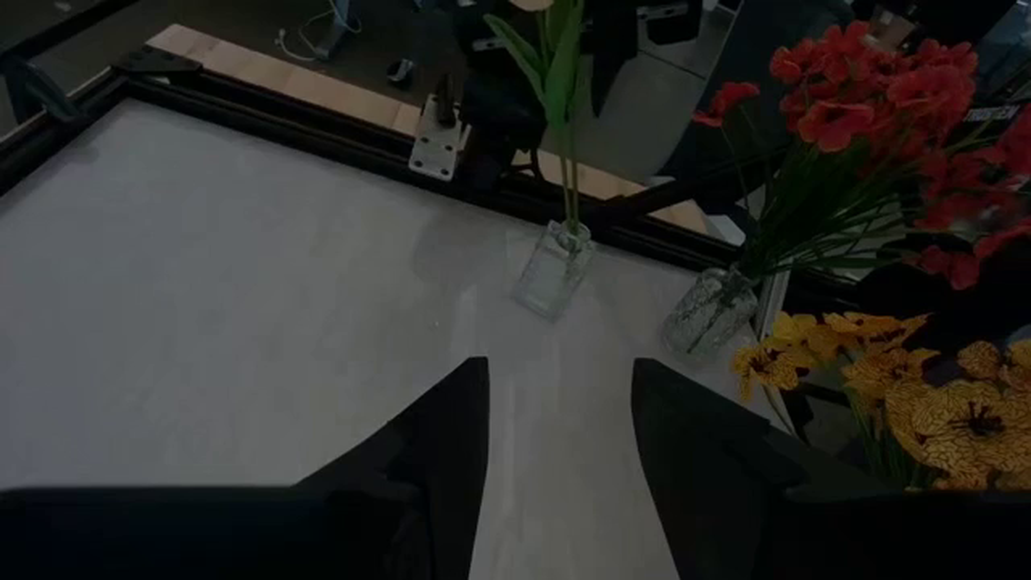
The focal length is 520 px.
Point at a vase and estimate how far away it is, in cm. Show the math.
Position in the image: (564, 252)
Opposite edges: (531, 255), (582, 280)
Apparent span = √((582 − 531)² + (280 − 255)²) = 57 px
Actual span ≈ 5.4 cm
Depth = focal length × actual span / apparent span = 520 × 5.4 / 57 = 49.3 cm
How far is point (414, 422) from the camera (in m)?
0.075
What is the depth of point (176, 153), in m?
0.490
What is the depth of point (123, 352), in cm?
34.9
